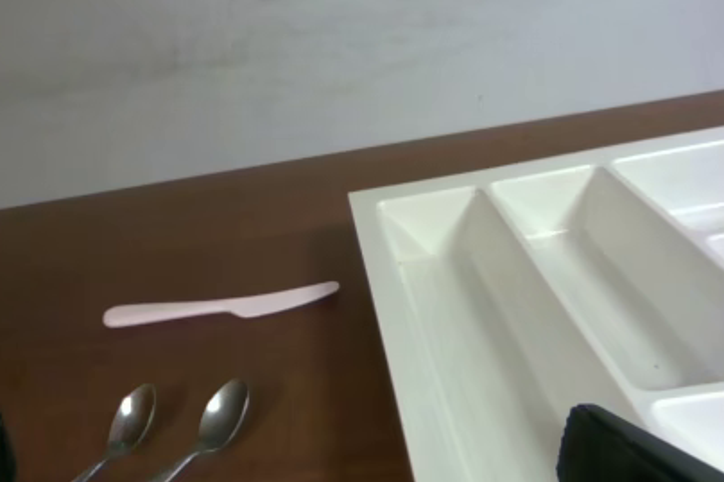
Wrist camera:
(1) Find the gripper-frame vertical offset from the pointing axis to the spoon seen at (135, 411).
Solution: Down 6.5 inches
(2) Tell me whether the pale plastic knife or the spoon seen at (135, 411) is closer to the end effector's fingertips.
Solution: The spoon
